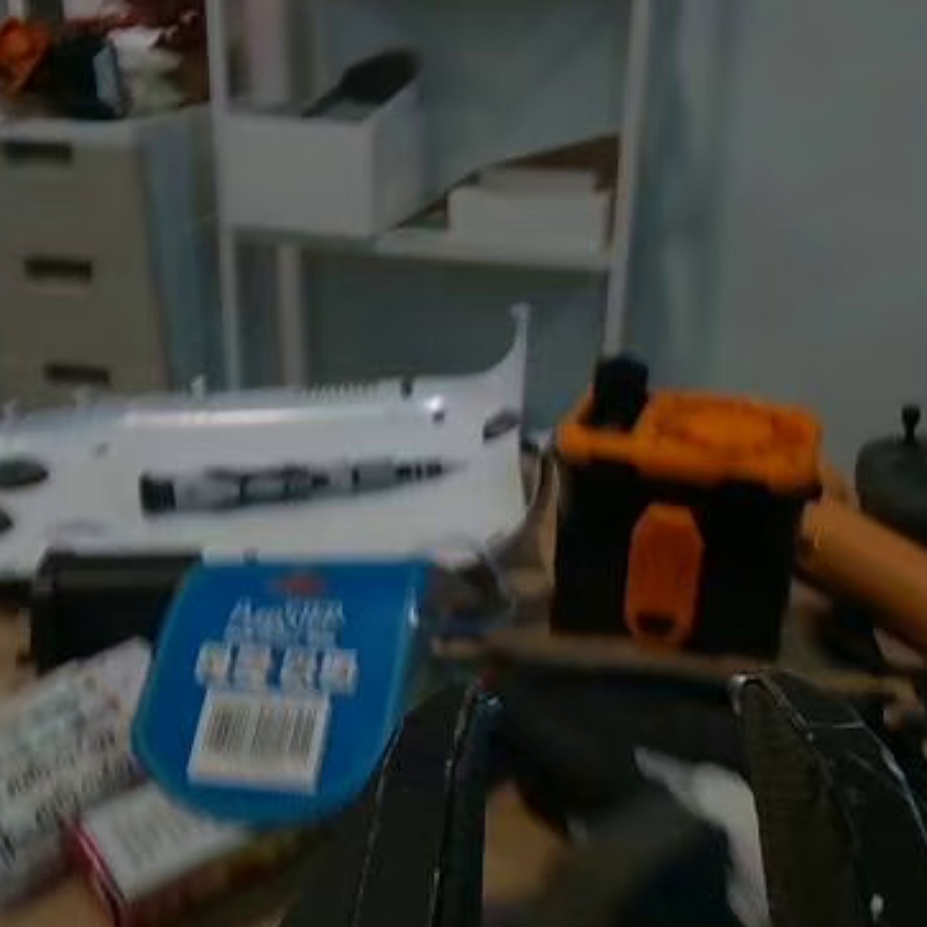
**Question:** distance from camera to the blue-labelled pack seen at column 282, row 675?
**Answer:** 27 cm

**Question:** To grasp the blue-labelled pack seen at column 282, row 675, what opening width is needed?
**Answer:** 7 cm

